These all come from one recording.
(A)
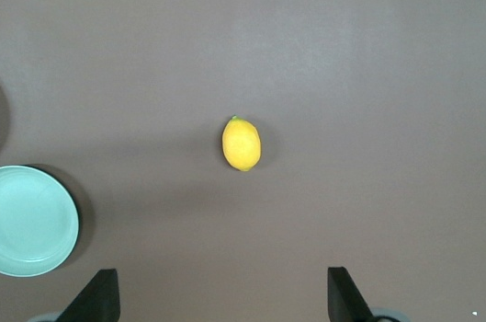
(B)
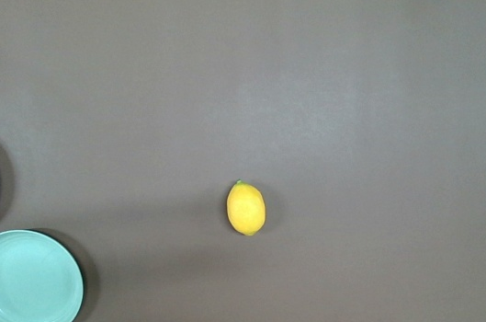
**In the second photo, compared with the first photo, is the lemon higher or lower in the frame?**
lower

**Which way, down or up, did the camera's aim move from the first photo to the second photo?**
up

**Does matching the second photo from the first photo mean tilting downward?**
no

